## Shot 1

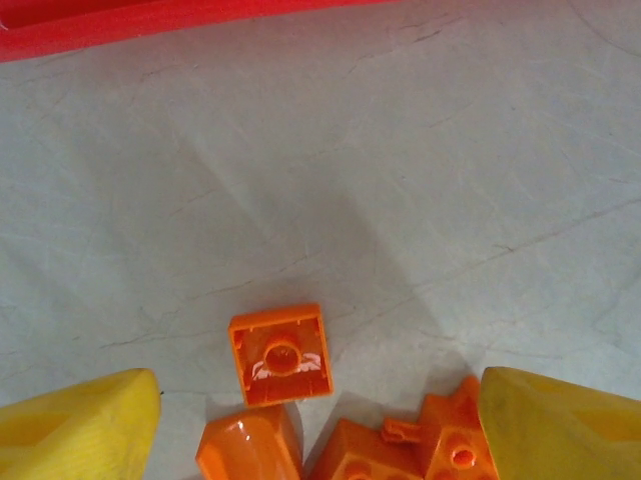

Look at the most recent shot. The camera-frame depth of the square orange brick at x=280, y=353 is 14 cm.
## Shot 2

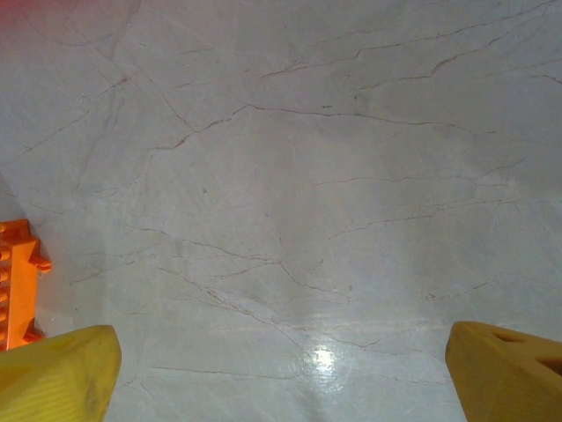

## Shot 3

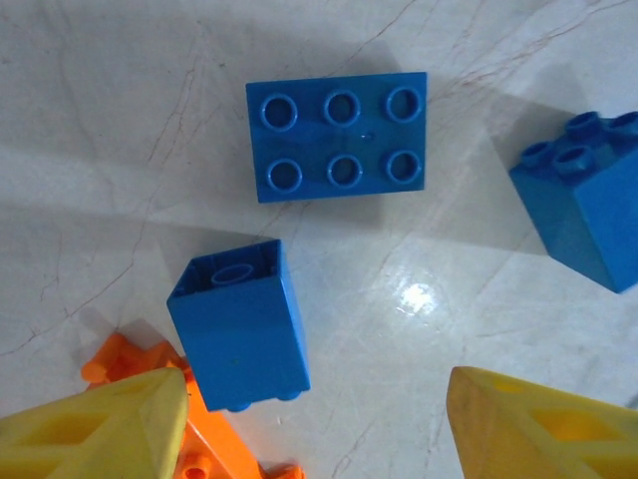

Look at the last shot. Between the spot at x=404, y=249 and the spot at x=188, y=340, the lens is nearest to the spot at x=188, y=340.
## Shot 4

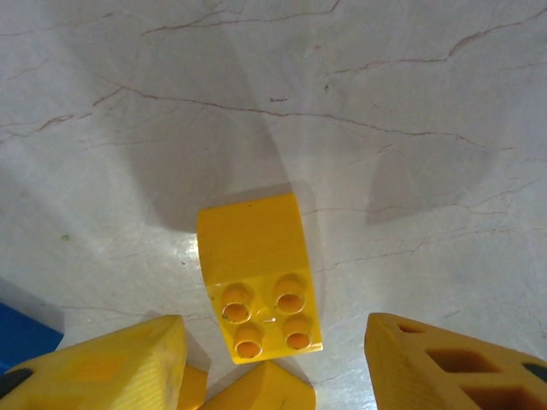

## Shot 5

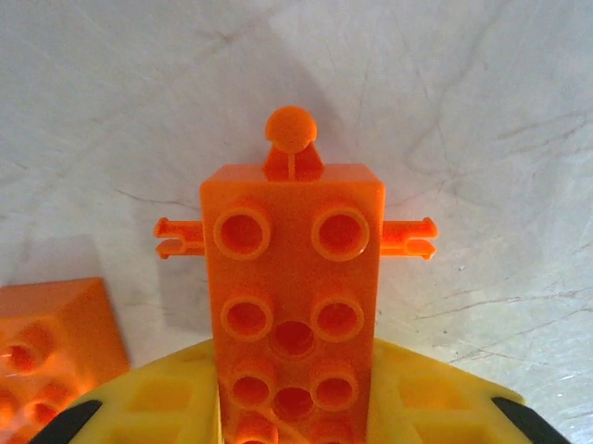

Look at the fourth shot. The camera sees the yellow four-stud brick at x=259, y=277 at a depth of 10 cm.
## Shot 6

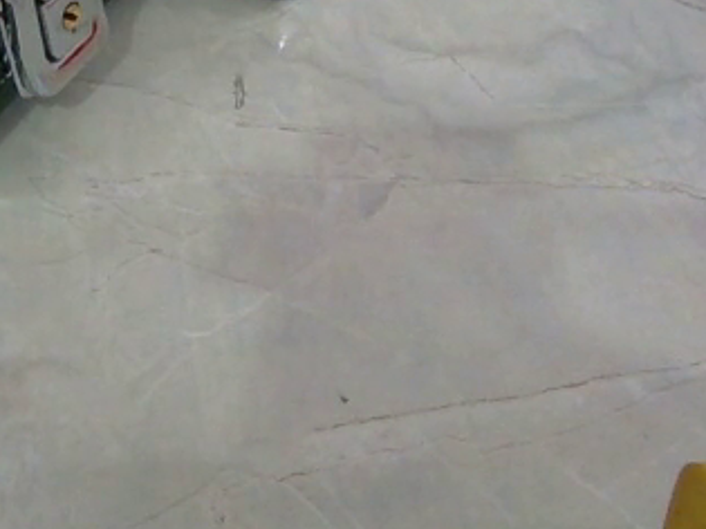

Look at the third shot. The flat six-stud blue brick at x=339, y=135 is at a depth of 10 cm.
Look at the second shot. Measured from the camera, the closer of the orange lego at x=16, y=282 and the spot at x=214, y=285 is the spot at x=214, y=285.
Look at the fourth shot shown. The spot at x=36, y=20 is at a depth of 8 cm.
